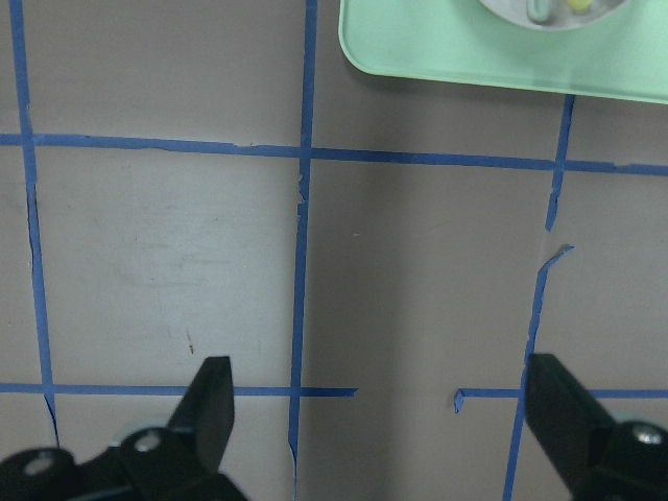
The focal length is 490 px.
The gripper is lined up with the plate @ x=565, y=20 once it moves 7 in right and 7 in up.
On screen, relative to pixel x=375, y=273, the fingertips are lower.
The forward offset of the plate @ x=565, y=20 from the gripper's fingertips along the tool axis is 12 in.
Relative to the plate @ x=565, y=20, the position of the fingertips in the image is lower.
